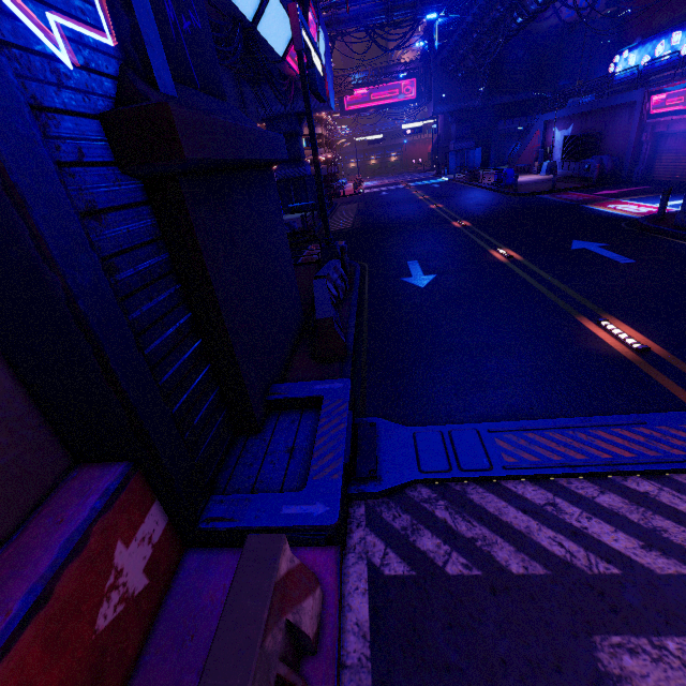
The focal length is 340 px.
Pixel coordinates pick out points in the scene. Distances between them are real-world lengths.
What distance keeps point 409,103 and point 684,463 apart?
7074 centimetres

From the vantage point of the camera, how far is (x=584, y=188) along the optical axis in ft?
70.5

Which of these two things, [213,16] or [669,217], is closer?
[669,217]

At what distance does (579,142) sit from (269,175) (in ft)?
94.4

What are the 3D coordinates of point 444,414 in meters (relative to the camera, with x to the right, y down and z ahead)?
(1.50, 1.05, 5.07)

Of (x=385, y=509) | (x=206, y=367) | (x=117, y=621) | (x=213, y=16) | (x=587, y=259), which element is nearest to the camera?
(x=117, y=621)

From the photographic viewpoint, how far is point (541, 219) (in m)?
15.6

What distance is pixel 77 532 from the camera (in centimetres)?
246

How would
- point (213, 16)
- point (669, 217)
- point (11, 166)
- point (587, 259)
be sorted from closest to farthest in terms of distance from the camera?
1. point (11, 166)
2. point (587, 259)
3. point (669, 217)
4. point (213, 16)

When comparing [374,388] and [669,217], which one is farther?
[669,217]

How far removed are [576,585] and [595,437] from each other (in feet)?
6.27

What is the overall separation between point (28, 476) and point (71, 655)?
128 centimetres

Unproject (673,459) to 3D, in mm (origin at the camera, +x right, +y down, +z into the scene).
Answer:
(3664, 1289, 3801)

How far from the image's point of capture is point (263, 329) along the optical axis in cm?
546

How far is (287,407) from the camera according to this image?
534 centimetres

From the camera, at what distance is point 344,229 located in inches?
801

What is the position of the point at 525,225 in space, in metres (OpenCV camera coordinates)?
(7.94, -5.10, 14.91)

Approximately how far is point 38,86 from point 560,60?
5553cm

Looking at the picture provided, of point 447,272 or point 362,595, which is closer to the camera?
point 362,595

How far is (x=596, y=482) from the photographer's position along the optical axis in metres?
3.77

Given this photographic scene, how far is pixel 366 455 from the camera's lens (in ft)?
14.3

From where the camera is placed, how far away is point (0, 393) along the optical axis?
99.7 inches

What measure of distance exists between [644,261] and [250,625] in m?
12.0
